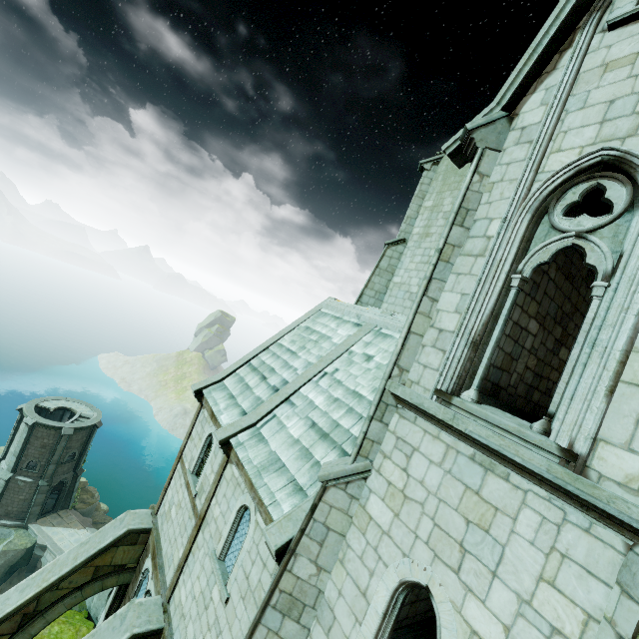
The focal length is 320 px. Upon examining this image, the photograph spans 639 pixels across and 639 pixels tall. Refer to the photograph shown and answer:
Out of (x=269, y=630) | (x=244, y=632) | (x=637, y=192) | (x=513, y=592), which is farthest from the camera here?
(x=244, y=632)

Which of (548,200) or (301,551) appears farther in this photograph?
(301,551)

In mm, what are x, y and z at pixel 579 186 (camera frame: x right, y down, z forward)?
(3943, -2021, 4844)

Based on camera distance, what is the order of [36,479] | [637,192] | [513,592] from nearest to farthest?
[513,592]
[637,192]
[36,479]

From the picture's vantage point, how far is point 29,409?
31.9m

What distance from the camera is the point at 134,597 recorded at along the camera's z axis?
1255 cm

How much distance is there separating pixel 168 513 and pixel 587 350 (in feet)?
48.2

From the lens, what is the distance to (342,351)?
11680 mm

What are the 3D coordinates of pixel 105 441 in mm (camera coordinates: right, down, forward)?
(-43361, 24763, 64688)

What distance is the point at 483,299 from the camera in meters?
5.19

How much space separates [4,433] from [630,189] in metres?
86.5

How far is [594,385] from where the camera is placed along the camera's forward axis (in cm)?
377

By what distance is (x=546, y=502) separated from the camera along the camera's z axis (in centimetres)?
379

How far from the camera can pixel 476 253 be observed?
560 cm

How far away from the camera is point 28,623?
1132 cm

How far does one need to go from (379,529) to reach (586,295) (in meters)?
8.31

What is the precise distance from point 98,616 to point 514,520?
25275 millimetres

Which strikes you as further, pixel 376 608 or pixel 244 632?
pixel 244 632

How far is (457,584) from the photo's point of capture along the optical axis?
421 centimetres

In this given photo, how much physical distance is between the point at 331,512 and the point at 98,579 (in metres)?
12.6

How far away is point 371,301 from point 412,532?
1142 cm

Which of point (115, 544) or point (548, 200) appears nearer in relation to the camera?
point (548, 200)

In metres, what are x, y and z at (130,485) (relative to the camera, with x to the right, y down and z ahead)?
(-34.09, 29.95, 57.56)
